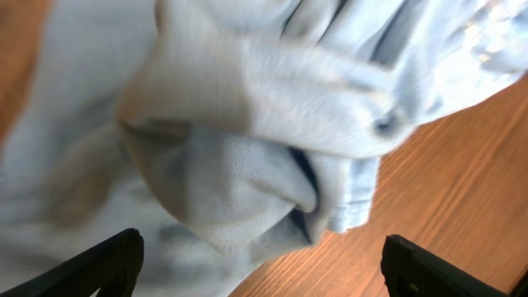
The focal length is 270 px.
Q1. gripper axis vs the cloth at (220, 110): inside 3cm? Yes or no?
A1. no

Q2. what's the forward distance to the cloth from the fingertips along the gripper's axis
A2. Looks like 1.2cm.

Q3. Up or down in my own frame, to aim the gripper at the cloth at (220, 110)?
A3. Move the gripper up.

